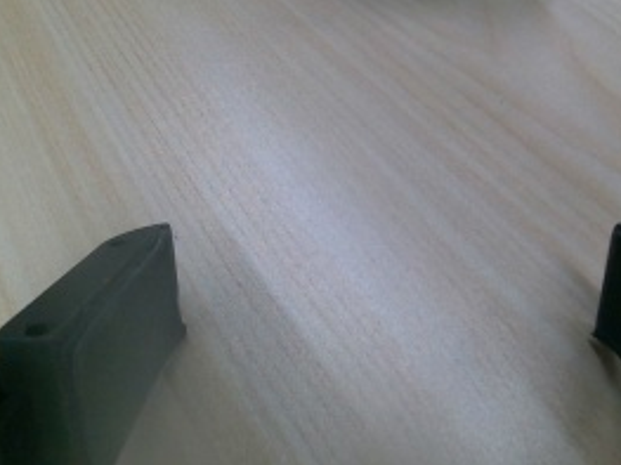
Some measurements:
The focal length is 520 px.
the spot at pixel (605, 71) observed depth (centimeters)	12.6
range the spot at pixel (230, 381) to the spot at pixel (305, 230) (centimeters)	3.5
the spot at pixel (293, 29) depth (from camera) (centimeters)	14.0
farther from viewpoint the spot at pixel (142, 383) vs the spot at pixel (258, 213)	spot at pixel (258, 213)
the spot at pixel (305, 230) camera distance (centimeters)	11.2
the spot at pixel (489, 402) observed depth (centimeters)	9.3
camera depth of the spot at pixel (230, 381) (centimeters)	9.8
